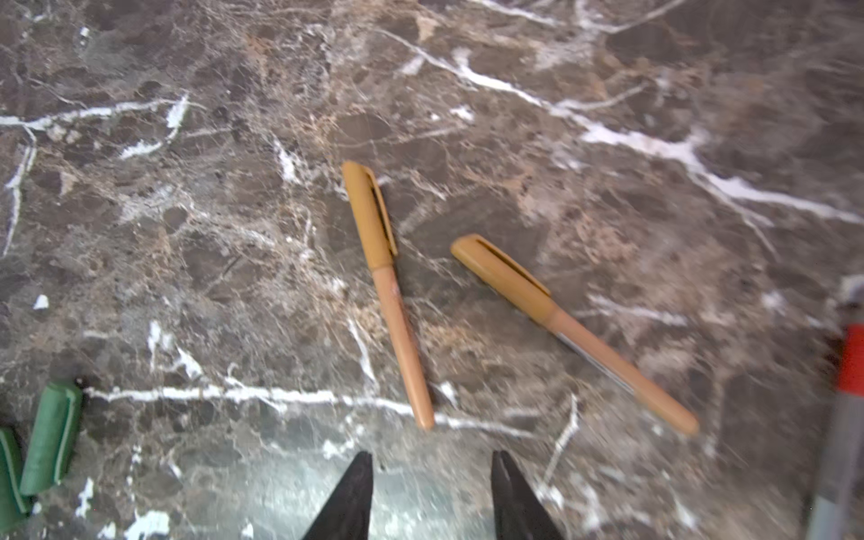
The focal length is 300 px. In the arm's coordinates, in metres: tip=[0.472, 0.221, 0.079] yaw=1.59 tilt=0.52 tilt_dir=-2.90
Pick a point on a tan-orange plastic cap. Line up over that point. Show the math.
Tan-orange plastic cap: at (499, 271)
Where the gripper would land: (442, 376)
Offset right in the picture ≈ 0.030 m
Offset up in the picture ≈ 0.052 m
Picture right, in the arm's axes = (cos(yaw), sin(yaw)) = (cos(1.59), sin(1.59)) = (-0.019, 1.000)
Picture up, in the arm's axes = (-sin(yaw), cos(yaw)) = (-1.000, -0.019)
Move = offset right × picture right + offset up × picture up = 0.030 × (-0.019, 1.000) + 0.052 × (-1.000, -0.019) = (-0.053, 0.029) m
Target = tip + move = (0.472, 0.221) + (-0.053, 0.029) = (0.419, 0.250) m
Distance to move = √((-0.053)² + 0.029²) = 0.060 m
Lined up to begin with (within 0.02 m)? 0.060 ≥ 0.02, so no
